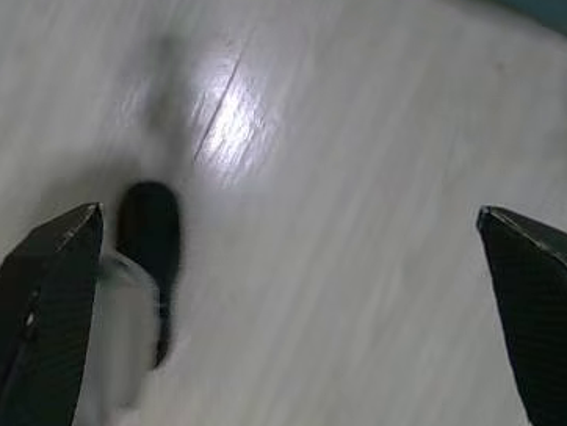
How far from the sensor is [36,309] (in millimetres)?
81

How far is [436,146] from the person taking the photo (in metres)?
0.666

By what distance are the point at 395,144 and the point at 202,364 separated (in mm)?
302

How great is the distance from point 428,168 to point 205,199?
232 millimetres

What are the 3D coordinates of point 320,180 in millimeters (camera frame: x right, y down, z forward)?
(37, -34, 660)

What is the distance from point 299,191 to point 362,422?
0.261 m

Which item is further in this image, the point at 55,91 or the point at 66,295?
the point at 55,91

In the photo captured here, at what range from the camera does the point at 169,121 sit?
623 mm

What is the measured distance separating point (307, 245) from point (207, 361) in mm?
159

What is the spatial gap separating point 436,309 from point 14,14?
1.730ft

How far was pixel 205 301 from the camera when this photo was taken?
26.14 inches

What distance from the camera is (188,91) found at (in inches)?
24.34

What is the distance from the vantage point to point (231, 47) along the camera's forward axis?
0.615 metres

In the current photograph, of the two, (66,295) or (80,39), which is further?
(80,39)

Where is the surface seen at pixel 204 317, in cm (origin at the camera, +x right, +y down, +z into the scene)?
(-8.2, 10.6, 66.7)

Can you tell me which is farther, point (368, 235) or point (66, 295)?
point (368, 235)

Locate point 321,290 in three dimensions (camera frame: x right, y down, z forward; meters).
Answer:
(0.039, 0.079, 0.682)

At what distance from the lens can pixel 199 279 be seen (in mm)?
659

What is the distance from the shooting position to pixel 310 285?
68.0 centimetres

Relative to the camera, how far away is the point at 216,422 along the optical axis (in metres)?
0.691

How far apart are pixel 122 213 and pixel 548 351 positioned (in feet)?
1.861
